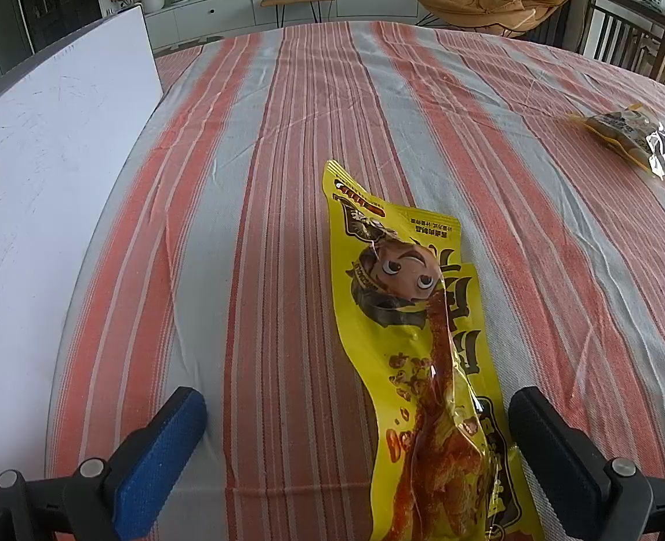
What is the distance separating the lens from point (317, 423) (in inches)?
4.21

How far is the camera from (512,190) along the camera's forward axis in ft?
0.57

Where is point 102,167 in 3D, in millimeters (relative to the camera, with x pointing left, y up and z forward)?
(144, 65, 184)

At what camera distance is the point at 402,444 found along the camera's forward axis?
8.2 cm

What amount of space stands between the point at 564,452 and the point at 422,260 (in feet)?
0.23

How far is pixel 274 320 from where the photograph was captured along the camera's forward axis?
0.432 feet

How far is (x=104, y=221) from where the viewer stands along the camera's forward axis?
17.7cm

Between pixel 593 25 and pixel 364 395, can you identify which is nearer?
pixel 364 395

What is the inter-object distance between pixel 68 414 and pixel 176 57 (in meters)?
0.45

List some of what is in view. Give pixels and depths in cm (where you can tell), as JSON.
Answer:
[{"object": "long yellow bag", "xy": [425, 387], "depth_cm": 9.2}, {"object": "striped cloth", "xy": [291, 133], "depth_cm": 21.6}, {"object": "white board", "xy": [3, 213]}]

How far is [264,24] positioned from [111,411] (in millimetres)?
2627

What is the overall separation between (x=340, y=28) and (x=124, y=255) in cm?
38.8

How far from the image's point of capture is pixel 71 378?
117 millimetres

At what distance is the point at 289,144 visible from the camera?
20.7 cm

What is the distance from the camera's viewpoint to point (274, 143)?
0.685ft

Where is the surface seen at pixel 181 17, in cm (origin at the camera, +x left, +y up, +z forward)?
(109.8, 179.8, 190.9)

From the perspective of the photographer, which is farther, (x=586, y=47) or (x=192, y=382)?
(x=586, y=47)

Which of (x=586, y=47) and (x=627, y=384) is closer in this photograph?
(x=627, y=384)
